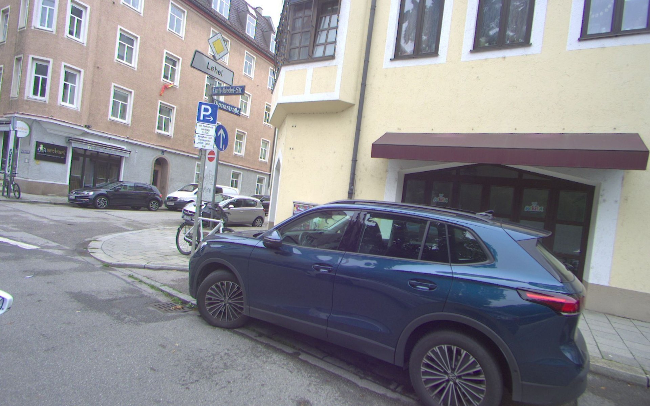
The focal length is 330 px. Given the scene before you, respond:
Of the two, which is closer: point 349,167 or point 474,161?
point 474,161

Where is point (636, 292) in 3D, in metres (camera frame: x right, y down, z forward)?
(5.58, 1.40, 6.01)

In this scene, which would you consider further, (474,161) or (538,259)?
(474,161)

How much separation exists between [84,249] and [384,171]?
280 inches

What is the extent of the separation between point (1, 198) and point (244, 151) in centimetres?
1770

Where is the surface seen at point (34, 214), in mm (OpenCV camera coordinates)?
(-9801, 78, 11227)

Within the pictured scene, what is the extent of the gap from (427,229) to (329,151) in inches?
262

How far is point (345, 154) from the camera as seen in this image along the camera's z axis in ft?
29.7

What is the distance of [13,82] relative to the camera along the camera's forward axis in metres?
17.4

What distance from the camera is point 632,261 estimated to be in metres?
6.08

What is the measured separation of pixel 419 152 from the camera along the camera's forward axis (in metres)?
7.25

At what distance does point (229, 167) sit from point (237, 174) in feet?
4.74

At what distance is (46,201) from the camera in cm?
1558

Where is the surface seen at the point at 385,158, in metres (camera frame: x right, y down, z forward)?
(1.37, -1.21, 7.80)

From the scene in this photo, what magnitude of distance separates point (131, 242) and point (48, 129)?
1393 cm

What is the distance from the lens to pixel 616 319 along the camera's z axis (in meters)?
5.94

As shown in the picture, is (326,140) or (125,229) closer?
(326,140)

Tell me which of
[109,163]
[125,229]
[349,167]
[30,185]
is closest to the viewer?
[349,167]

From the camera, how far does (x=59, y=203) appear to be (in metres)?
15.9

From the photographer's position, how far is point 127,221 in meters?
12.7

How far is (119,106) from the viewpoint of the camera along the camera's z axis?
20.6 metres

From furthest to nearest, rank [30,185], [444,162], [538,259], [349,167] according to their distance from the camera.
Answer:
[30,185]
[349,167]
[444,162]
[538,259]

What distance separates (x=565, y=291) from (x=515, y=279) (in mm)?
326
